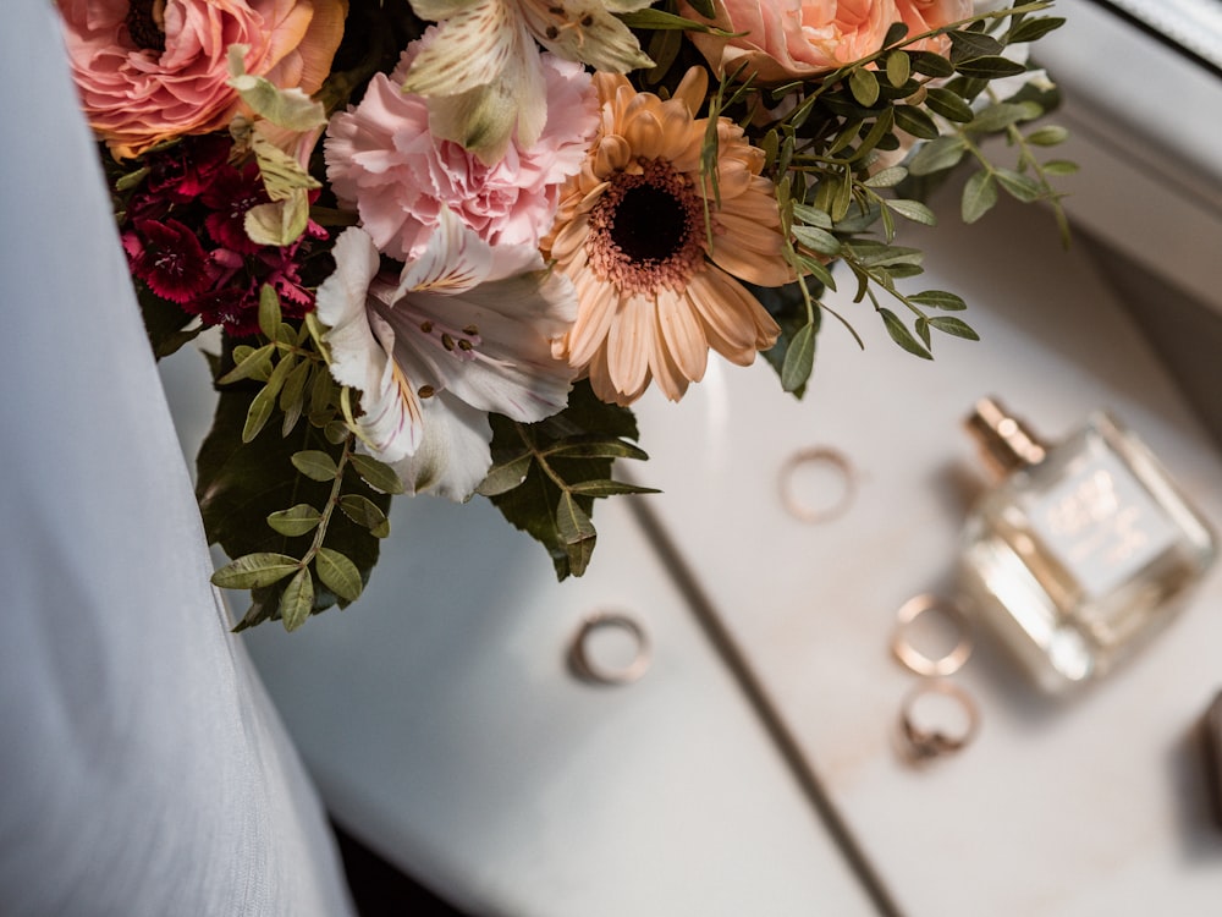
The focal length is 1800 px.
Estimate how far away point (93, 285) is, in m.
0.26
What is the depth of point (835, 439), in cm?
53.7
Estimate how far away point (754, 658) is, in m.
0.51
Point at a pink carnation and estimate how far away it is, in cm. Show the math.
Position in the image: (451, 174)
Edges: (329, 176), (585, 149)
Size in the image = sqrt((585 - 329)^2 + (176 - 149)^2) = 257 px
True size ≈ 4.6 cm
Distance = focal length * true size / size in the image = 1800 * 4.6 / 257 = 32.2 cm
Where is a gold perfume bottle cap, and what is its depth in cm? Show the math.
Position in the image: (1003, 438)
Edges: (973, 408), (1036, 464)
Size in the image = sqrt((1036 - 973)^2 + (464 - 408)^2) = 84 px
True size ≈ 2.4 cm
Distance = focal length * true size / size in the image = 1800 * 2.4 / 84 = 51.4 cm
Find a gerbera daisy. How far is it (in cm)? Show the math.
Position in the image: (665, 246)
Edges: (662, 390), (689, 70)
Size in the image = sqrt((689 - 662)^2 + (390 - 70)^2) = 321 px
True size ≈ 6.2 cm
Distance = focal length * true size / size in the image = 1800 * 6.2 / 321 = 34.8 cm
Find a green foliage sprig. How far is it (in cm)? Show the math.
Position in the image: (290, 478)
Edges: (268, 287), (304, 620)
Size in the image = sqrt((304 - 268)^2 + (620 - 287)^2) = 335 px
True size ≈ 6.6 cm
Distance = focal length * true size / size in the image = 1800 * 6.6 / 335 = 35.5 cm
